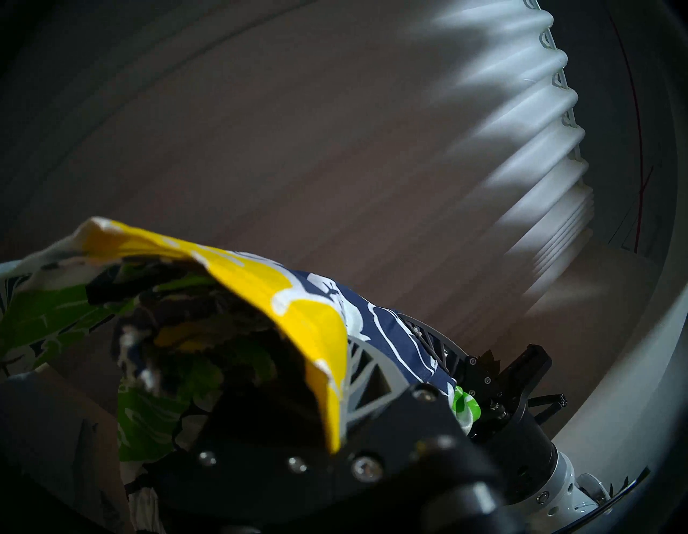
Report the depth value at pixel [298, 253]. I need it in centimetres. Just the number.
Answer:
85.7
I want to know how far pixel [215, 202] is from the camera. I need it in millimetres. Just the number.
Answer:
719
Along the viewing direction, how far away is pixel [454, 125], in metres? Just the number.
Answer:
0.946
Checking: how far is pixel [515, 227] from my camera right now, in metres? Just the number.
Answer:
1.238
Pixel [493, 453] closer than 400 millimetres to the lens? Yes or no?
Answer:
yes
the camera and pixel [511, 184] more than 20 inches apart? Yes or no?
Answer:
yes
